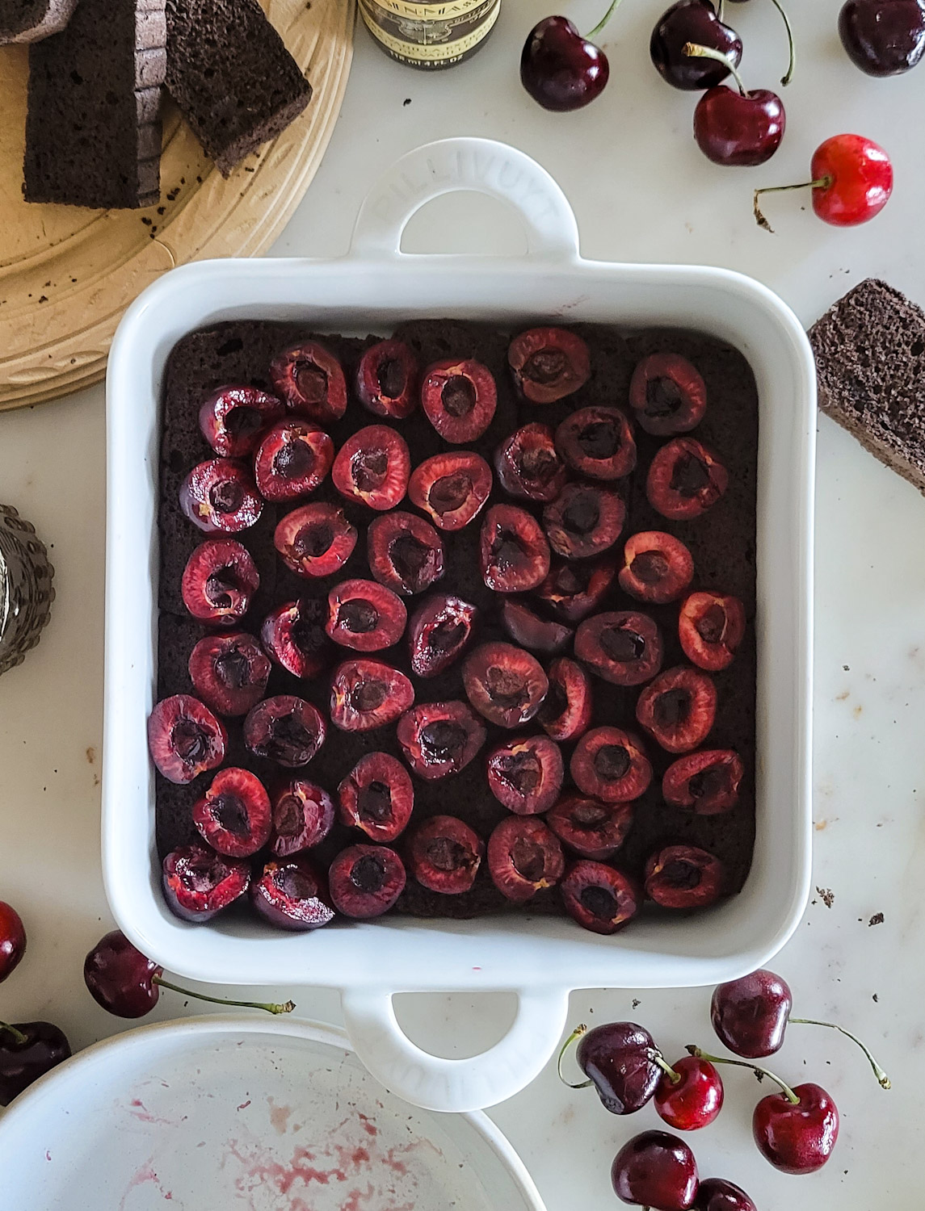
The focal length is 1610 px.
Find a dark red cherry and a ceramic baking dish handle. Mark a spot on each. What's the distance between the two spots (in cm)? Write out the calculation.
Dark red cherry: at (377, 797), depth: about 48.8 cm
Ceramic baking dish handle: at (467, 174), depth: about 45.1 cm
Gap in the image plane: about 18.1 cm
Depth gap = 48.8 - 45.1 = 3.7 cm
Distance = sqrt(gap in the image plane^2 + depth gap^2) = sqrt(18.1^2 + 3.7^2) = 18.5 cm
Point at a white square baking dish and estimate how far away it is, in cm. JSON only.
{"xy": [779, 625], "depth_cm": 47.3}
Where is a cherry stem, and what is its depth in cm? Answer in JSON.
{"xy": [224, 999], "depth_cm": 52.5}
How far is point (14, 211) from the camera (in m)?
0.517
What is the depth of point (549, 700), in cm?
49.2
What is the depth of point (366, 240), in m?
0.460
